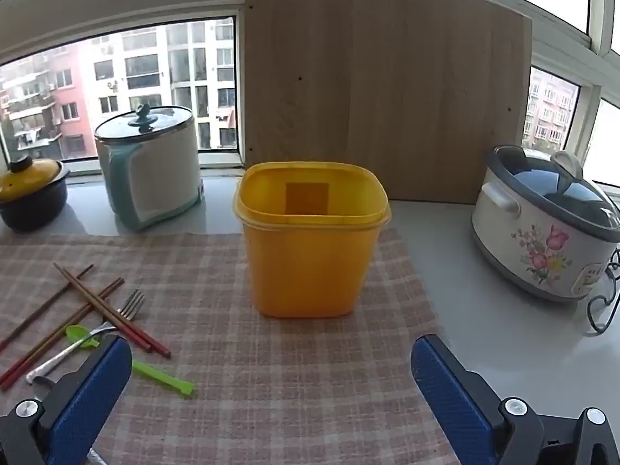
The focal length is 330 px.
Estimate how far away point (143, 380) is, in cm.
29.5
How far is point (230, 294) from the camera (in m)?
0.397
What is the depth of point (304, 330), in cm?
35.3
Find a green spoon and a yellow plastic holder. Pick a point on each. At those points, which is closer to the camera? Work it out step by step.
Green spoon: at (75, 333), depth ~ 32.8 cm
Yellow plastic holder: at (312, 220), depth ~ 27.3 cm
Compare the depths: 27.3 < 32.8
Closer: yellow plastic holder
